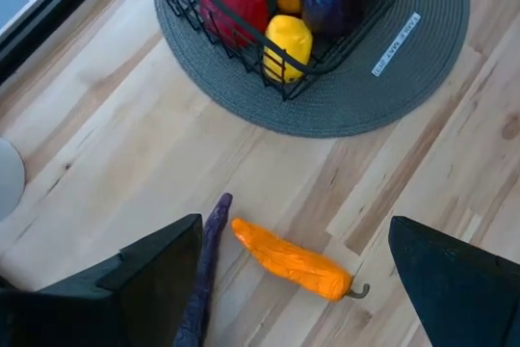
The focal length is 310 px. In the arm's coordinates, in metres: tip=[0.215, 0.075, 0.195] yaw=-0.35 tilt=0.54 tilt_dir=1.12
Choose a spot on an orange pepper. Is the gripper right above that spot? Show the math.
Orange pepper: pixel (292, 259)
Spot straight below the gripper: (274, 234)
Gap right in the picture ≈ 0.016 m
Gap up in the picture ≈ -0.024 m
Picture right, in the arm's axes = (cos(yaw), sin(yaw)) = (cos(-0.35), sin(-0.35)) = (0.939, -0.343)
Picture up, in the arm's axes = (-sin(yaw), cos(yaw)) = (0.343, 0.939)
Move = gap right × picture right + gap up × picture up = 0.016 × (0.939, -0.343) + (-0.024) × (0.343, 0.939) = (0.007, -0.028) m
Target = tip + move = (0.215, 0.075) + (0.007, -0.028) = (0.222, 0.047) m
Length of the move = √(0.007² + (-0.028)²) = 0.029 m
Lined up (within 0.02 m)? 0.029 ≥ 0.02, so no
